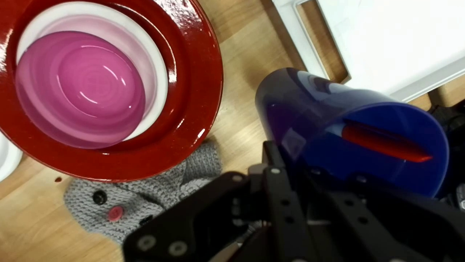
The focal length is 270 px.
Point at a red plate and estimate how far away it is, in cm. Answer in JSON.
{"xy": [199, 90], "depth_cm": 30.5}
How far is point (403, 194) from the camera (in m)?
0.108
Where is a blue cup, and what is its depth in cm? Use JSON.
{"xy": [319, 105], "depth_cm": 15.6}
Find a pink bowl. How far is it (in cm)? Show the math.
Pixel: (80, 87)
Endpoints: (49, 136), (111, 43)
Size in the image = sqrt((111 - 49)^2 + (136 - 43)^2) = 112 px
Actual size: about 11.5 cm
Distance = focal length * actual size / size in the image = 270 * 11.5 / 112 = 27.7 cm
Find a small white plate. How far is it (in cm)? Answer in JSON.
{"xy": [162, 82], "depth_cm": 29.6}
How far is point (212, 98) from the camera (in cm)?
30.5
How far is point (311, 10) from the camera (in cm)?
30.1
